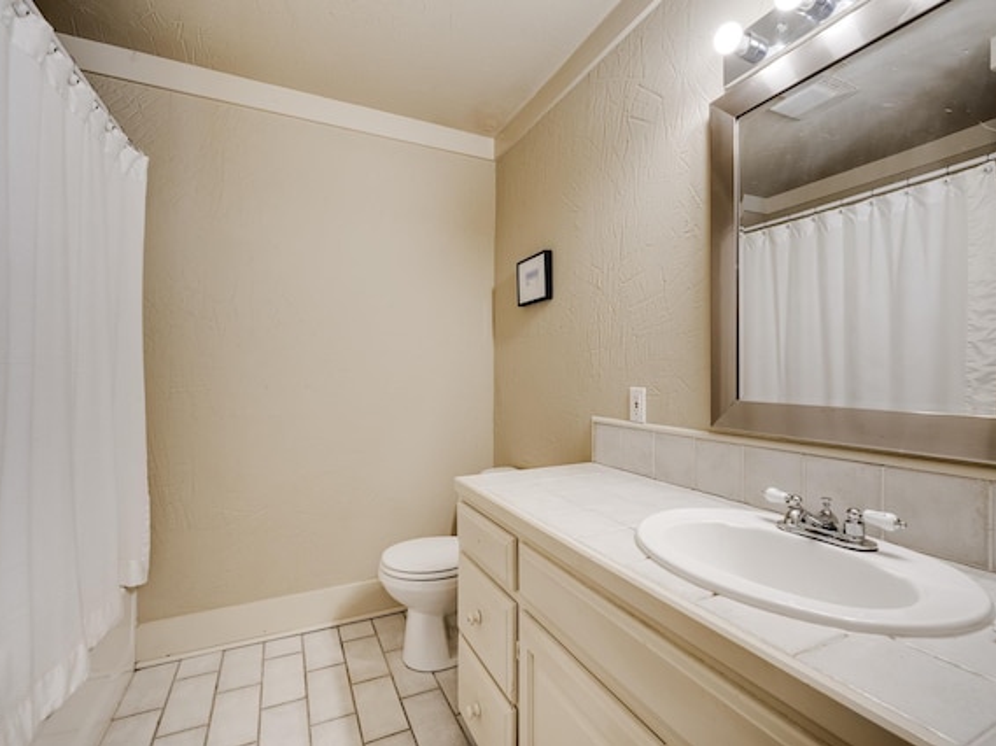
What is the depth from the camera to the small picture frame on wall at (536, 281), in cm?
200.2
